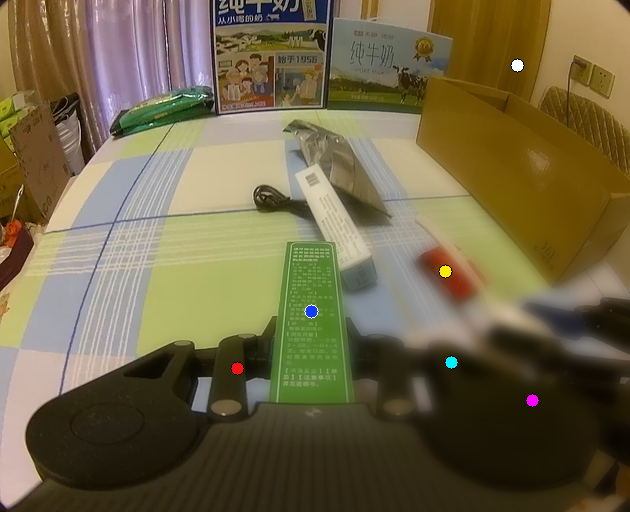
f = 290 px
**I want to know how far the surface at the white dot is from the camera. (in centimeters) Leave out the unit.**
64.5

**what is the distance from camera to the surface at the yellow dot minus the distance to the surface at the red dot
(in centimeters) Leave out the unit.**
16.9

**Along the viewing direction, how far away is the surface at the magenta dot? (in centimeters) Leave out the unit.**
5.1

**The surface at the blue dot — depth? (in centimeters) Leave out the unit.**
12.4

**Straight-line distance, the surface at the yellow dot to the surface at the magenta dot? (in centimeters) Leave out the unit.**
20.9

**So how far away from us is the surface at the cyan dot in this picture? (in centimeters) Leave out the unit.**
8.0

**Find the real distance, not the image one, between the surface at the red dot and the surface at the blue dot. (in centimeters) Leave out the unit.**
5.0

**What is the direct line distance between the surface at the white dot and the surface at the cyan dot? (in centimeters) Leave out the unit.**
106.7

